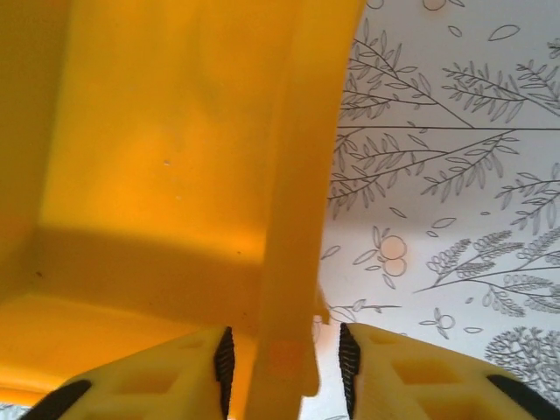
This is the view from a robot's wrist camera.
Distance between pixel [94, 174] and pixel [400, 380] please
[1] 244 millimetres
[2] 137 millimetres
2
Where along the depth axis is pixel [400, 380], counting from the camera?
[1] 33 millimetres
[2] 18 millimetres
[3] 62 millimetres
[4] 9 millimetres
3
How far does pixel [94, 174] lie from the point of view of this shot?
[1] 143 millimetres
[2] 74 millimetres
1
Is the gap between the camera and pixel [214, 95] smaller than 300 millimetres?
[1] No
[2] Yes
2
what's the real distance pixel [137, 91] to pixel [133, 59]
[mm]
13 millimetres
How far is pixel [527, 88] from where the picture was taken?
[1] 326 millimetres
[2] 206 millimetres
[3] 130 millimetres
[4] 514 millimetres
3
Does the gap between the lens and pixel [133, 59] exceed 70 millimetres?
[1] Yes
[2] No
1
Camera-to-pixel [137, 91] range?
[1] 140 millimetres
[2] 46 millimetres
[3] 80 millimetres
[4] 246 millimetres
1
